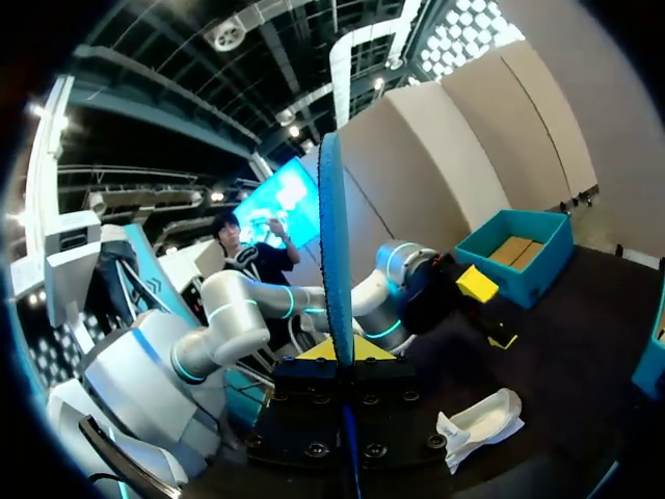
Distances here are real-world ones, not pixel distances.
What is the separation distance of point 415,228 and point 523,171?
136.5cm

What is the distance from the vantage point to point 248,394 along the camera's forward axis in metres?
2.052

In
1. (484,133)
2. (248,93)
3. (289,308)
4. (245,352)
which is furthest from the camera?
(248,93)

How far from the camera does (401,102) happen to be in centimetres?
143.4

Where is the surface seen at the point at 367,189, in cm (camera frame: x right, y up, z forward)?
(18.5, 60.1, 192.4)

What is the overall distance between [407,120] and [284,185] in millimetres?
1136

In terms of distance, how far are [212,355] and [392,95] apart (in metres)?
1.958

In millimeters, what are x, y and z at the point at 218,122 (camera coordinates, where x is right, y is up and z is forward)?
(-3091, 3224, 3879)

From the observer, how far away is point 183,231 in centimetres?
482.5

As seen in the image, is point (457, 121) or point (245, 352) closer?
point (245, 352)

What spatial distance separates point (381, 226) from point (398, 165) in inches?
23.18

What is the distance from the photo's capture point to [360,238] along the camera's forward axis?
2.109 meters

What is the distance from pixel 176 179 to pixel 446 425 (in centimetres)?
634.7

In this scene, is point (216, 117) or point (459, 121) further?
point (216, 117)

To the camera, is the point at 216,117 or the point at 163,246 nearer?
the point at 216,117

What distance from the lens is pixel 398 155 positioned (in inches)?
65.30

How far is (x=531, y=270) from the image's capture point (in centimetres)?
41.6

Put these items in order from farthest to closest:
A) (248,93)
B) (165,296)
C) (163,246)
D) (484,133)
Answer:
(163,246) > (248,93) > (165,296) > (484,133)

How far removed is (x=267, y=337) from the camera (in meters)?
0.418

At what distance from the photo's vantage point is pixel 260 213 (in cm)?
175.5

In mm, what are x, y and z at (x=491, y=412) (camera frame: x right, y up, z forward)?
(289, -312, 278)

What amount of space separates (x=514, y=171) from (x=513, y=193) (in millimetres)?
256

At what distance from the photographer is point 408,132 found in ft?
4.951
